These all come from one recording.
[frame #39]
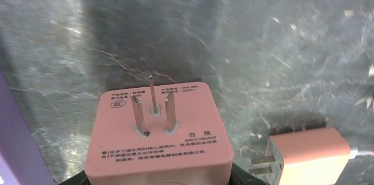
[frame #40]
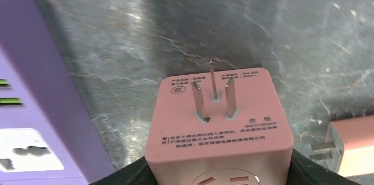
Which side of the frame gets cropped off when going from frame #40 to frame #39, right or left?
left
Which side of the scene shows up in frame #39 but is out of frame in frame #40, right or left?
right
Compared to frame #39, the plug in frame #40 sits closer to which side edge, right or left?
right
